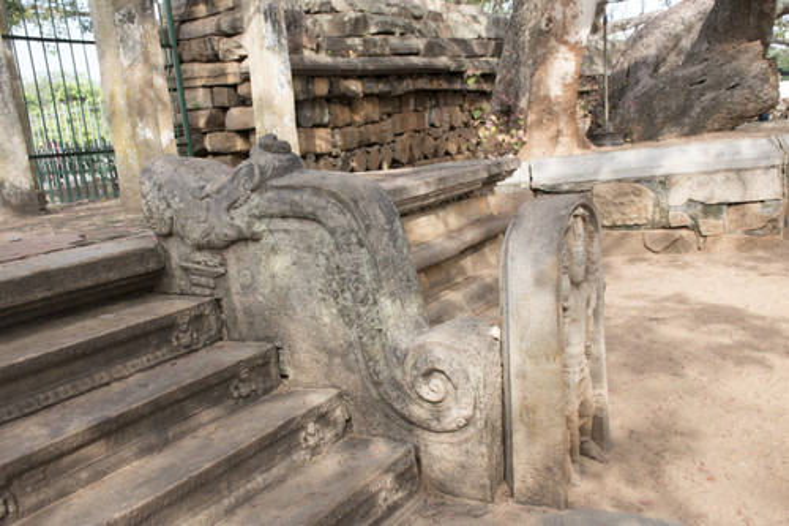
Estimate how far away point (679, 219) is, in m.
5.00
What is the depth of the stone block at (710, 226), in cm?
491.4
